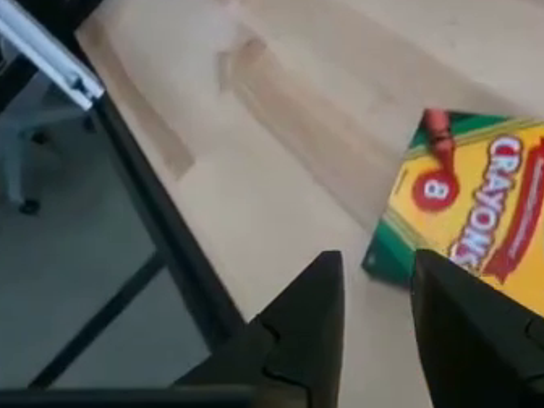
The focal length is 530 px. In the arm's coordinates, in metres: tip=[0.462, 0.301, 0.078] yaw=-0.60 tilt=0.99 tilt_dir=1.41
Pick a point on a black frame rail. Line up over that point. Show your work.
Black frame rail: at (144, 193)
Going straight down, the gripper lands at: (508, 351)
Gap right in the picture ~ -0.185 m
Gap up in the picture ~ 0.104 m
Picture right, in the arm's axes = (cos(yaw), sin(yaw)) = (cos(-0.60), sin(-0.60)) = (0.825, -0.565)
Picture up, in the arm's axes = (-sin(yaw), cos(yaw)) = (0.565, 0.825)
Move = gap right * picture right + gap up * picture up = -0.185 * (0.825, -0.565) + 0.104 * (0.565, 0.825) = (-0.094, 0.190) m
Target = tip + move = (0.462, 0.301) + (-0.094, 0.190) = (0.368, 0.491) m
Length of the move = sqrt((-0.094)**2 + 0.190**2) = 0.212 m
Lined up before moving (within 0.02 m)? 0.212 >= 0.02, so no
